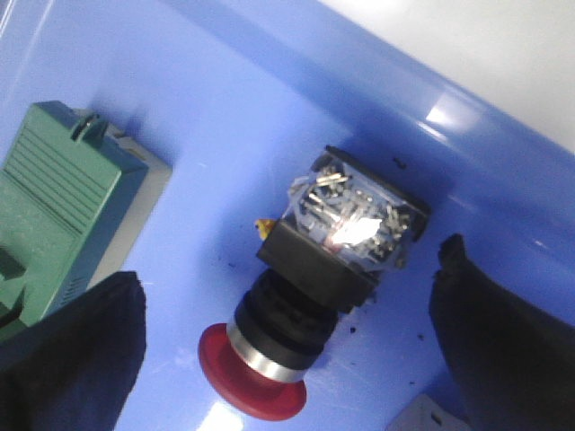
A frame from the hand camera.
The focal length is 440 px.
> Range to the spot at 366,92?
Roughly 11.9 cm from the viewpoint.
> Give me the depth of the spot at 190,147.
Approximately 16.6 cm.
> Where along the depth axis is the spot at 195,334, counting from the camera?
The camera is 17.2 cm from the spot at 195,334.
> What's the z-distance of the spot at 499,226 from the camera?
The spot at 499,226 sits about 13.4 cm away.
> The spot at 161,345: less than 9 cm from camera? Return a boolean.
false
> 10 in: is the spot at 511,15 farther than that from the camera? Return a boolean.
false
